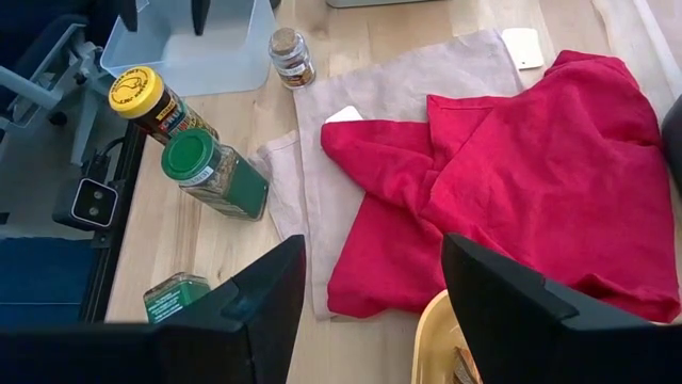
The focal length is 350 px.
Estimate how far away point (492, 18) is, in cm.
38.3
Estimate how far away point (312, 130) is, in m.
0.371
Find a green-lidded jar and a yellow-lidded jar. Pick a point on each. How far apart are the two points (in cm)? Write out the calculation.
Green-lidded jar: pixel (216, 176), depth ≈ 27.2 cm
Yellow-lidded jar: pixel (145, 101), depth ≈ 29.9 cm
Offset in the image plane ≈ 9.8 cm
Depth offset = 29.9 − 27.2 = 2.7 cm
Distance = √(offset in the image plane² + depth offset²) = √(9.8² + 2.7²) = 10.2 cm
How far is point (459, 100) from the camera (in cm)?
34.3
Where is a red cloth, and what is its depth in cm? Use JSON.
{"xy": [529, 172], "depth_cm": 29.2}
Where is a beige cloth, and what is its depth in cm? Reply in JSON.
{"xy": [460, 68], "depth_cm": 36.1}
